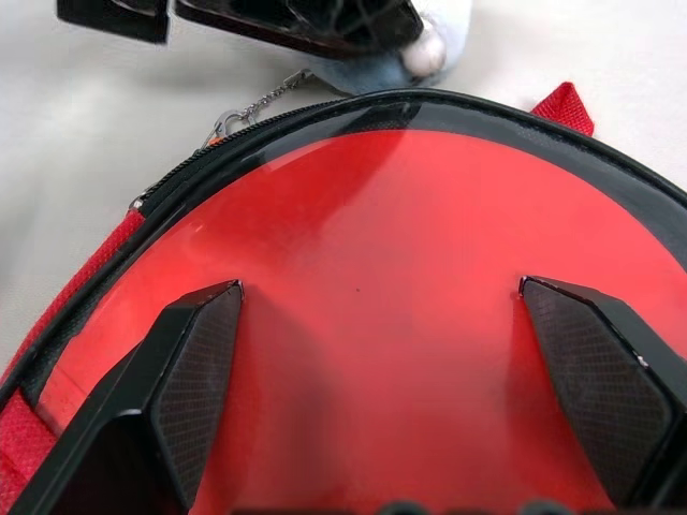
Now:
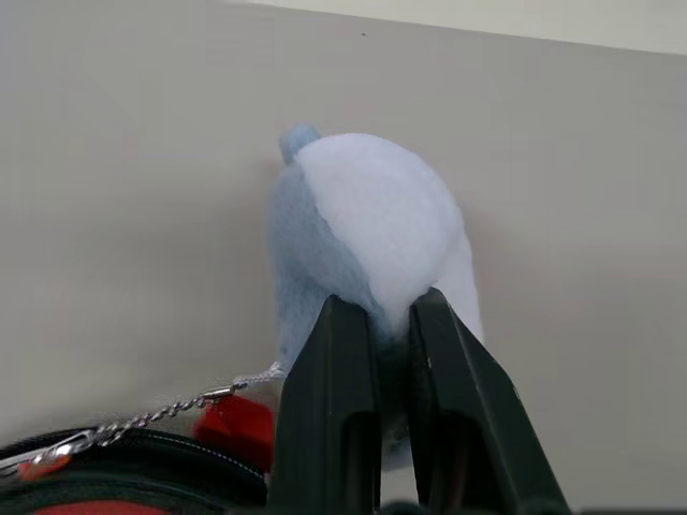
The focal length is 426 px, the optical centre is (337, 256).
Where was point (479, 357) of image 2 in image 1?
on the gripper
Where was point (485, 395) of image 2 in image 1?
on the gripper
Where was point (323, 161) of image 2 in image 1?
out of view
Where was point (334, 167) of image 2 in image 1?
out of view
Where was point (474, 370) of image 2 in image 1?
on the gripper
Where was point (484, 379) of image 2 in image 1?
on the gripper
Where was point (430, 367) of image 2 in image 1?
on the gripper
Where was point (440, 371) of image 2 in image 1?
on the gripper
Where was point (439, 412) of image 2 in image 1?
on the gripper
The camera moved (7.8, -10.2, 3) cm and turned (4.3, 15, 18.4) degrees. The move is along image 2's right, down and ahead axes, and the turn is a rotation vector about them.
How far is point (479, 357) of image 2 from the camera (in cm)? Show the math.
Same point in image 1: it moves with the camera, so can't triangulate
Depth ≈ 6.7 cm
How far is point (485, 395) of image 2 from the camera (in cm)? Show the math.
Same point in image 1: it moves with the camera, so can't triangulate
Depth ≈ 6.2 cm
